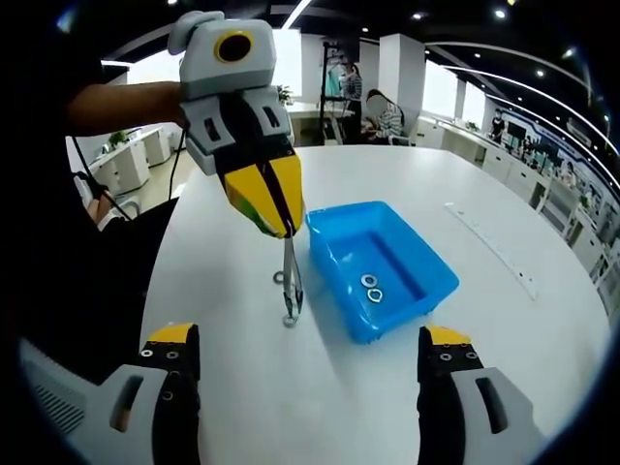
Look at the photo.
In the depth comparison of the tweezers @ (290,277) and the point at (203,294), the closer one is the tweezers @ (290,277).
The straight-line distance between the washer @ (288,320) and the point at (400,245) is 6.7 inches.
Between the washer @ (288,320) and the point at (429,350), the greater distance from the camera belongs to the washer @ (288,320).
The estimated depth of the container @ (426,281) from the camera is 8.4 inches.
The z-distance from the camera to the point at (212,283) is 9.1 inches.
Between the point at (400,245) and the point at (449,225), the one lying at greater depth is the point at (449,225).
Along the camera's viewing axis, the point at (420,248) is 8.7 inches out.
